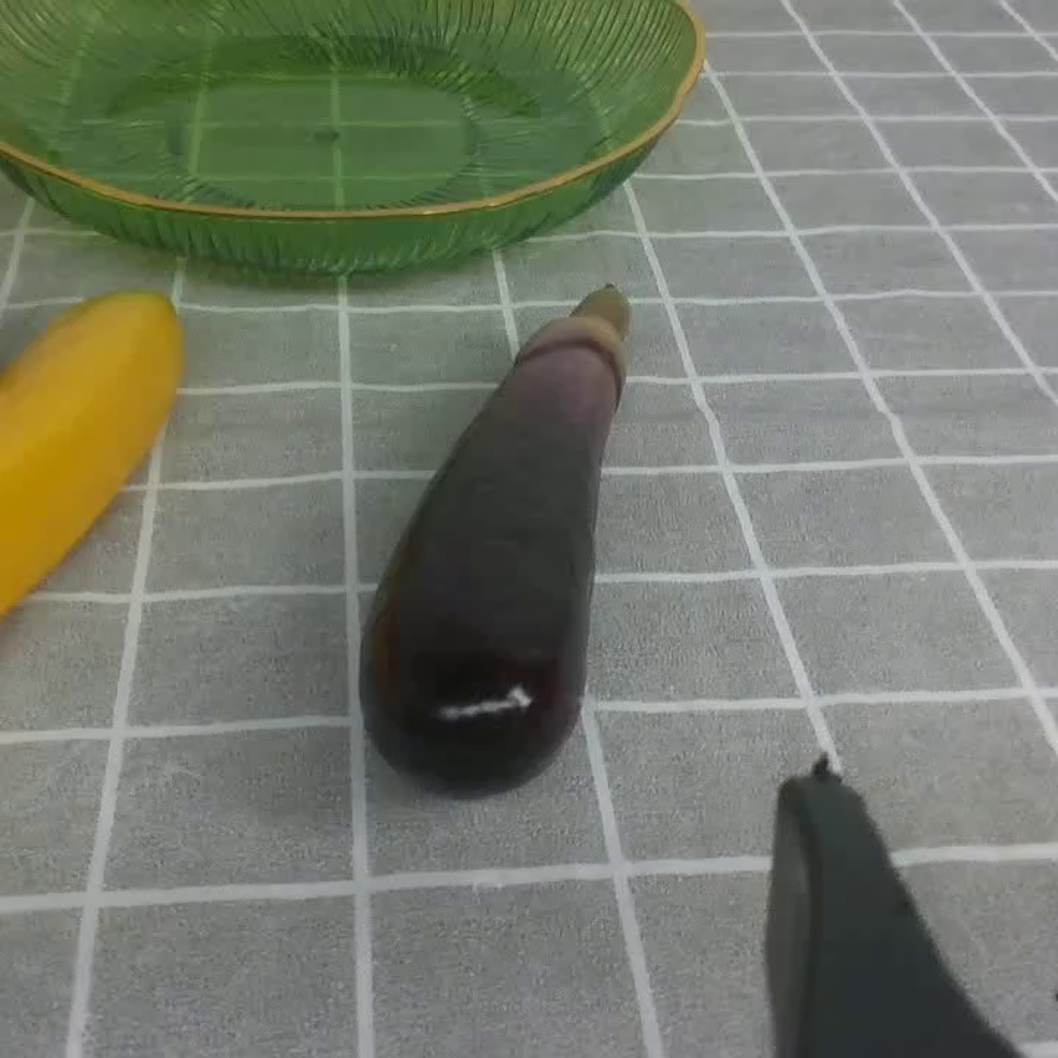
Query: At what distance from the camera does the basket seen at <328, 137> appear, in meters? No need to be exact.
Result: 0.46 meters
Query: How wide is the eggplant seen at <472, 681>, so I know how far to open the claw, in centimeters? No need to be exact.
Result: 4 centimeters
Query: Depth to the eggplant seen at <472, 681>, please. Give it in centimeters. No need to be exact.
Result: 23 centimeters
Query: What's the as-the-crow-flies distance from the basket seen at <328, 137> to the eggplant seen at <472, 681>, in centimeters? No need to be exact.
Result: 28 centimeters
